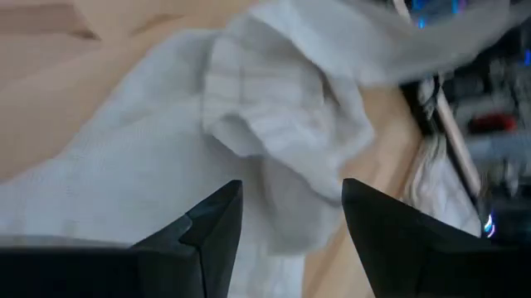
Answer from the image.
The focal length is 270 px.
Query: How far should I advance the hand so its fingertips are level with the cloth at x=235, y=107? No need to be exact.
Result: around 11cm
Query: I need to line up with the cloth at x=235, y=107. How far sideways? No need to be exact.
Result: left: 3cm
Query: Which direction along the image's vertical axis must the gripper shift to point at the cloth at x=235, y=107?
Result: up
